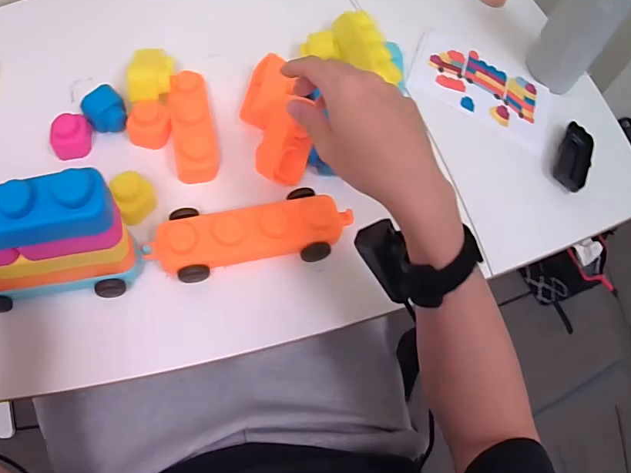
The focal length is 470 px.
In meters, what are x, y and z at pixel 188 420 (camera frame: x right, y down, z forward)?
(-0.125, 0.194, 0.457)

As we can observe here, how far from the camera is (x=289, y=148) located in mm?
468

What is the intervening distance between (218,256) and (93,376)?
0.178 meters

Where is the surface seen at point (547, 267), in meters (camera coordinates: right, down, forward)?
(0.707, 0.092, 1.300)

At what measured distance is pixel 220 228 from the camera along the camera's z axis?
1.440ft

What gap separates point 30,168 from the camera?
1.551 feet

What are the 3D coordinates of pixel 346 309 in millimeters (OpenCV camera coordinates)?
(34, 76, 493)

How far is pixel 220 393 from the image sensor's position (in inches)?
19.31

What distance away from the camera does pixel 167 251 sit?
1.404 feet

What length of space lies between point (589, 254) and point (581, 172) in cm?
78.4

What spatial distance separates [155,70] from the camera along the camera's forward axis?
474 mm

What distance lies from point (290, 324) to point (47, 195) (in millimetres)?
273

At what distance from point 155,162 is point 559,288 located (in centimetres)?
123.1

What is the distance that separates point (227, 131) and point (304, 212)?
0.140 m

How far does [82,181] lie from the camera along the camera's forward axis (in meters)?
0.296

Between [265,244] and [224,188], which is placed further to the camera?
[224,188]

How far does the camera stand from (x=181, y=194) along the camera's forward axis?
1.615ft

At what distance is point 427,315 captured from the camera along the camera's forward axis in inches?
14.12

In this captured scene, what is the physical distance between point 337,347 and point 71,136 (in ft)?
1.275
